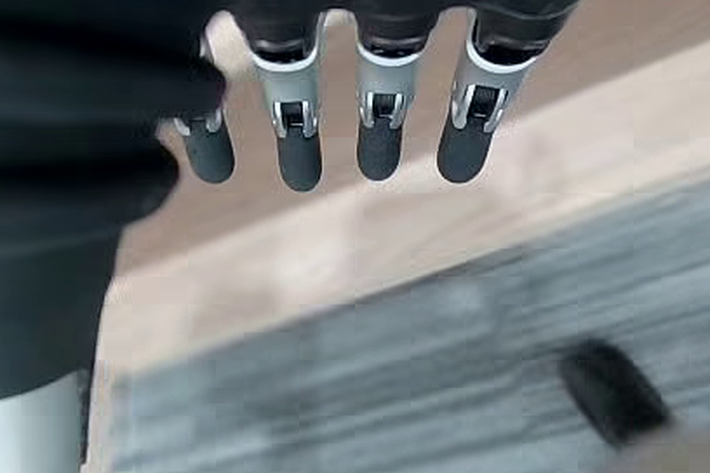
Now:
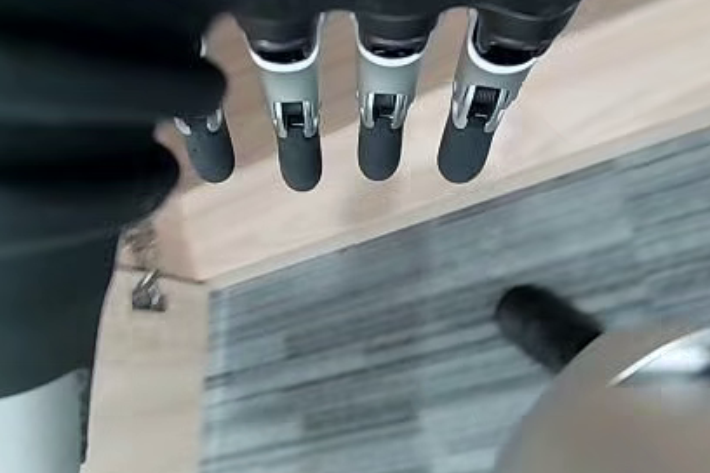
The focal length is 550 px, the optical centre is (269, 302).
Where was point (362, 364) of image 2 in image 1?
[263, 447]
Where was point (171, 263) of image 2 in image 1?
hidden
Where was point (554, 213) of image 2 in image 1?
[430, 302]
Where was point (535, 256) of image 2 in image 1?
[415, 342]
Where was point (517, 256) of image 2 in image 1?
[399, 342]
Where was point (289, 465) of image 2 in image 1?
out of view
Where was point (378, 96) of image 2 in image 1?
on the gripper
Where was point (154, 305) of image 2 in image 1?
hidden
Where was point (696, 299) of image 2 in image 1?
[557, 386]
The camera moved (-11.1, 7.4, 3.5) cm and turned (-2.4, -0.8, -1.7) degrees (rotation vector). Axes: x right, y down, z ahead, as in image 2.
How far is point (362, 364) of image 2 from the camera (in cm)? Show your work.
Same point in image 1: (263, 447)
Lens distortion: small
Without the rotation = (263, 447) rotated by (2.4, 0.8, 1.7) degrees = (267, 422)
Disparity in x = 267 - 362 = -95 px
Pixels from centre = 267 - 269 = -2 px
Depth = (focal length * move right - pixels from centre * move ahead) / disparity = (550 * (-11.1) - (-2) * 3.5) / (-95) = (-6105 - (-7)) / (-95) = -6098 / (-95) = 64.2 cm
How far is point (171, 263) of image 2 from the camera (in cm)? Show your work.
Same point in image 1: hidden, so can't triangulate
Estimated depth ~ 63.0 cm
